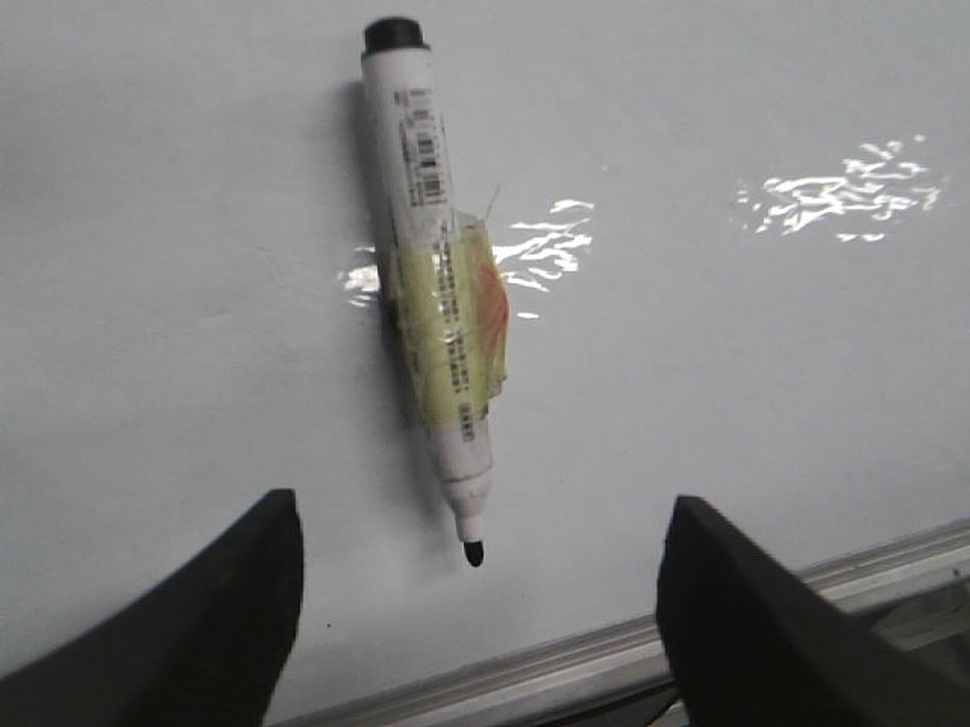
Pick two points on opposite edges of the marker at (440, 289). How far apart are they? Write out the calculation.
Physical size ≈ 2.7 cm
Endpoints: (393, 303), (496, 273)
Apparent size = √((496 − 393)² + (303 − 273)²) = 107 px
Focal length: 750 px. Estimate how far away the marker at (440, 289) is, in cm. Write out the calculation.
Depth = focal length × physical size ÷ apparent size = 750 × 2.7 ÷ 107 = 18.9 cm
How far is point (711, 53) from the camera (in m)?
0.21
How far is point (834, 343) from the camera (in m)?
0.23
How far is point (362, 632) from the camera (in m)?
0.21
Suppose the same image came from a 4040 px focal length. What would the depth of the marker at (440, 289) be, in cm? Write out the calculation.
Depth = focal length × physical size ÷ apparent size = 4040 × 2.7 ÷ 107 = 101.9 cm
